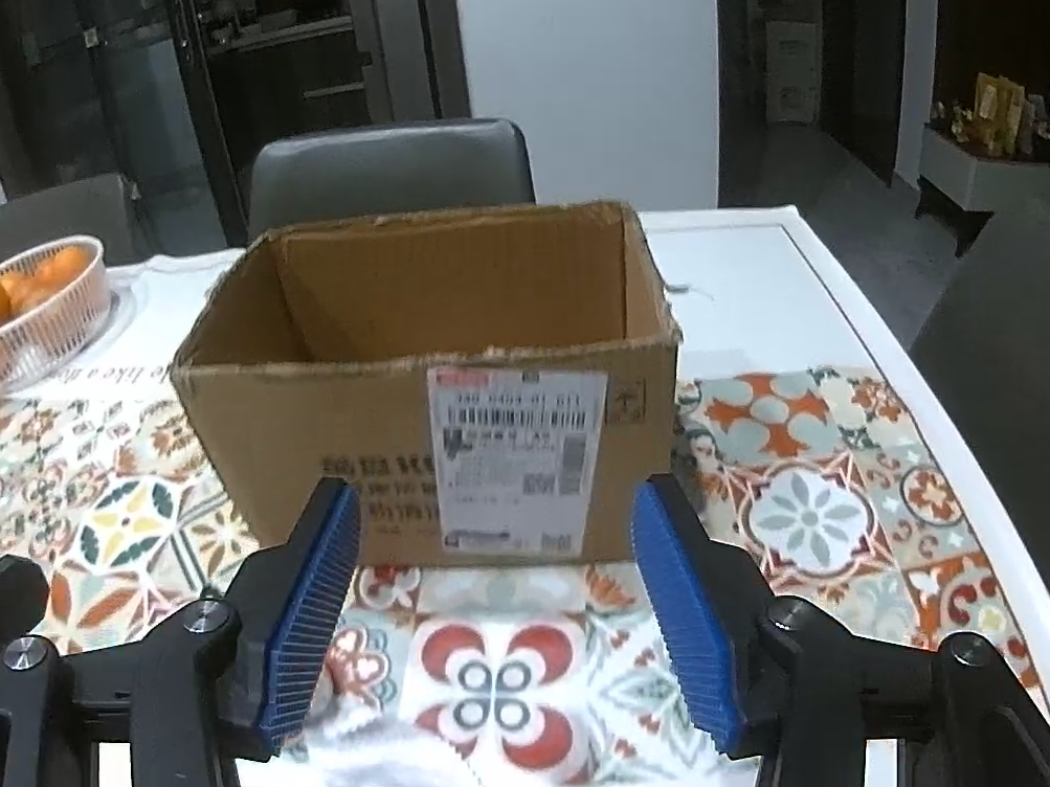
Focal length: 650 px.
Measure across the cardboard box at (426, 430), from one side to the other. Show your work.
Physical span ≈ 20.7 cm
Edges: (420, 212), (431, 566)
Span in pixels = √((431 - 420)² + (566 - 212)²) = 354 px
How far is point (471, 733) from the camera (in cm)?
26.0
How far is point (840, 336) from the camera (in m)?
0.478
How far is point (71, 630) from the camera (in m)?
0.312
